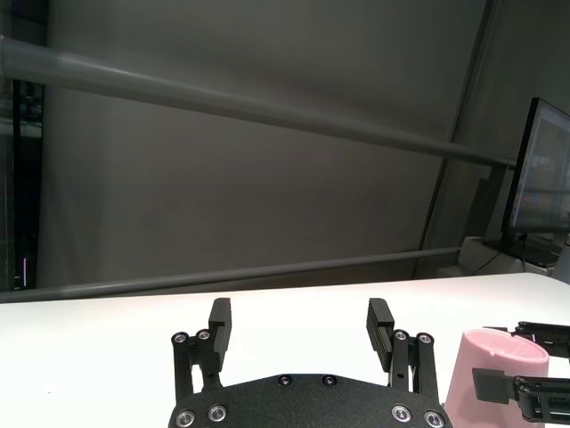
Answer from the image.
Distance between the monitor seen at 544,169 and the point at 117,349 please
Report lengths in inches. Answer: ~46.4 in.
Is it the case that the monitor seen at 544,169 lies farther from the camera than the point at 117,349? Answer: Yes.
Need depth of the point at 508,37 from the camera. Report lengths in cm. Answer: ~139.2 cm.
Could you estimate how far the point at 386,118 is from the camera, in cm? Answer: ~114.2 cm.
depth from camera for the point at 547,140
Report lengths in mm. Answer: ~975 mm.
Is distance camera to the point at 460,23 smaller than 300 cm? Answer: Yes.
